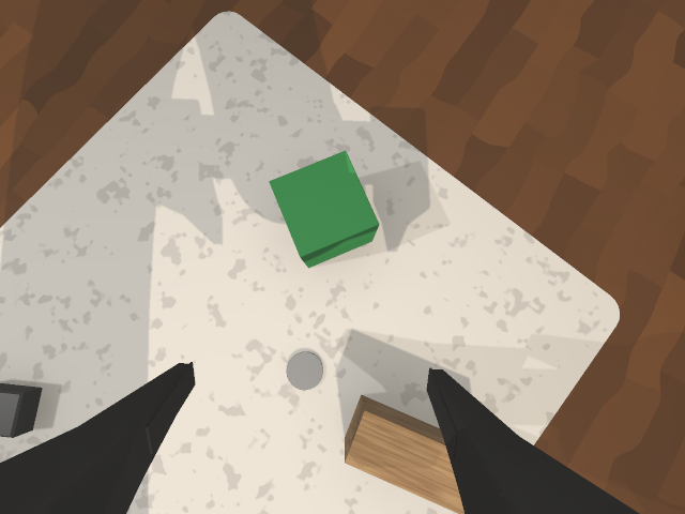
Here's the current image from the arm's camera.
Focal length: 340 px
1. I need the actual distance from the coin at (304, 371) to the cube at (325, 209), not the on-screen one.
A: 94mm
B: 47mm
A
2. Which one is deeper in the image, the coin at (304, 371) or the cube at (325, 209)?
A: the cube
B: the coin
B
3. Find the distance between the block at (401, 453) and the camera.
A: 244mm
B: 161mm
B
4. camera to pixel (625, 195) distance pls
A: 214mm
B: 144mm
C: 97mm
A
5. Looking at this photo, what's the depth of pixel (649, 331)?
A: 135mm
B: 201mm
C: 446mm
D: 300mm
B
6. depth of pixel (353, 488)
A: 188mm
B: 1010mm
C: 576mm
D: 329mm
A
